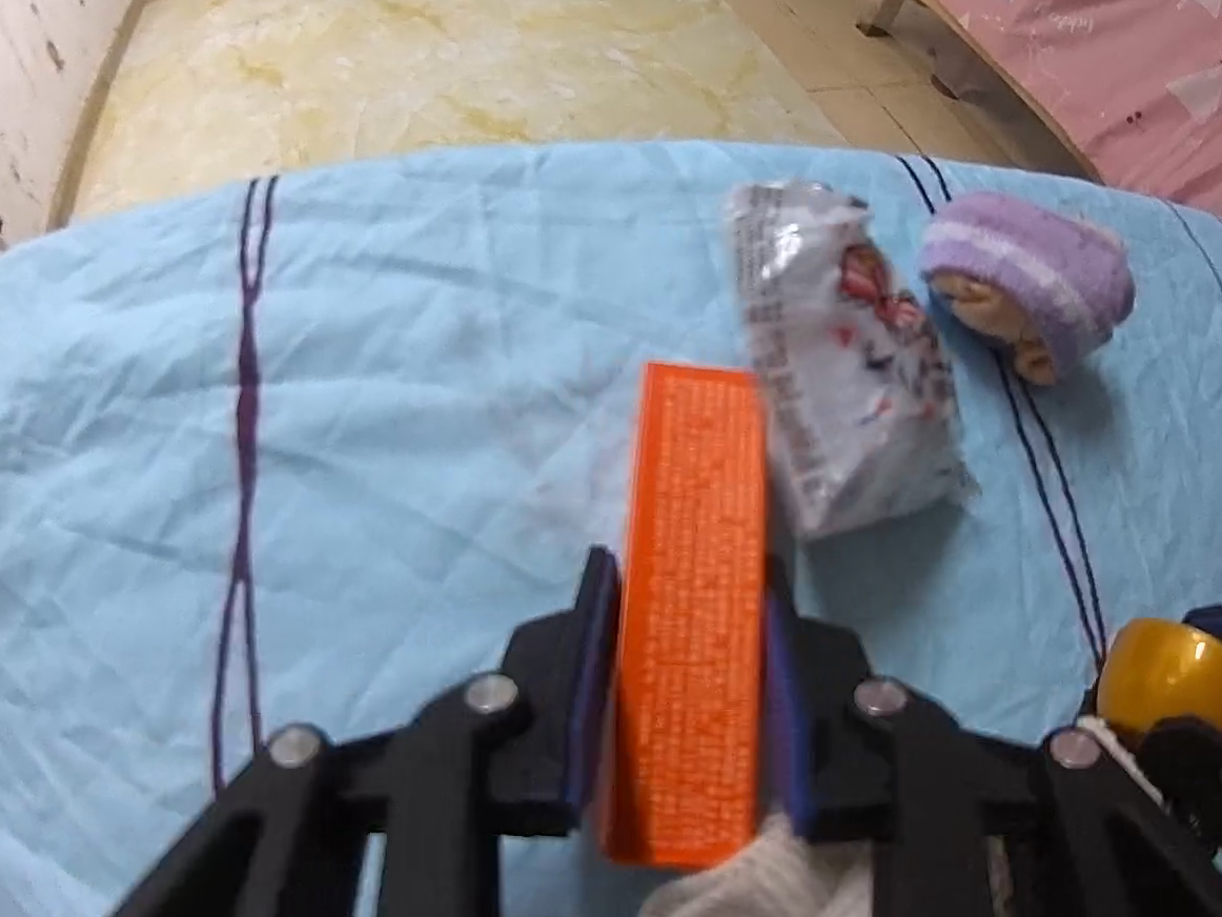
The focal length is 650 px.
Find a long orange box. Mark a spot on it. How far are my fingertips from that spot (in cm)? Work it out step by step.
Where the fingertips would meet: pixel (682, 593), depth: about 13.1 cm
Long orange box: pixel (697, 591), depth: about 10.5 cm
Ahead = object depth - fingertip depth = 10.5 - 13.1 = -2.6 cm
Right of the fingertips: about 0.3 cm
Down from the fingertips: about -0.7 cm
Total distance = sqrt(ahead^2 + right^2 + down^2) = sqrt((-2.6)^2 + 0.3^2 + (-0.7)^2) = 2.7 cm
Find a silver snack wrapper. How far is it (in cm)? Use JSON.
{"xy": [842, 391], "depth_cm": 11.5}
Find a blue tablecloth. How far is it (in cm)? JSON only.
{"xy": [359, 433], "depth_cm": 12.8}
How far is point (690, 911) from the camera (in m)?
0.081
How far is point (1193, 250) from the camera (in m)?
0.222
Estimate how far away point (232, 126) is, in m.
1.081
